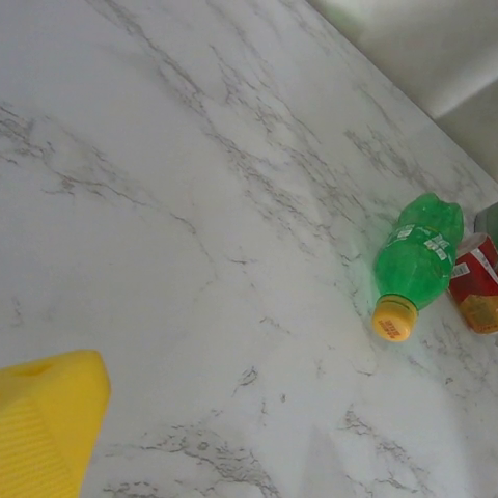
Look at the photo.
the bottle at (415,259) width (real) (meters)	0.059
